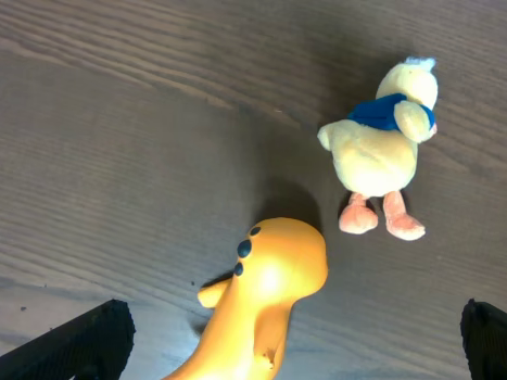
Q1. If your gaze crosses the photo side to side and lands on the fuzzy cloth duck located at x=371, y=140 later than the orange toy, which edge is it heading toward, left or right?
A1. right

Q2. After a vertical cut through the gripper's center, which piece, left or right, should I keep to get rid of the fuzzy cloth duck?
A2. left

